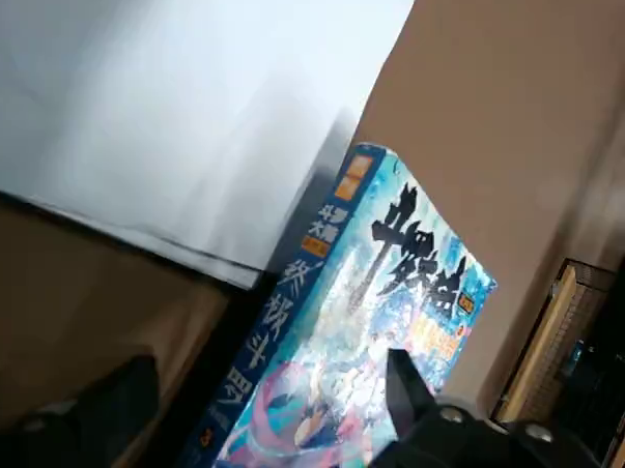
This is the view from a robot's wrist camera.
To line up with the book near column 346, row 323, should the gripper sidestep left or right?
right
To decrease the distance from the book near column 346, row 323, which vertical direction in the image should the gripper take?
up
